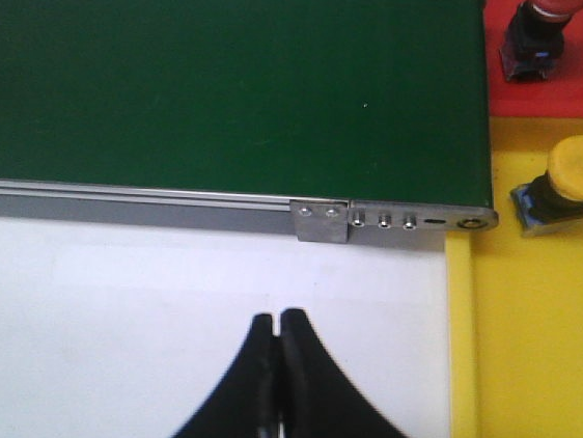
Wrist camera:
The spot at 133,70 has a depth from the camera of thirty-three centimetres.
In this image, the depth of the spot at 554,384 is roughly thirty-one centimetres.
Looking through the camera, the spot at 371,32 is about thirty-three centimetres away.
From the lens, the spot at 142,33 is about thirty-four centimetres away.
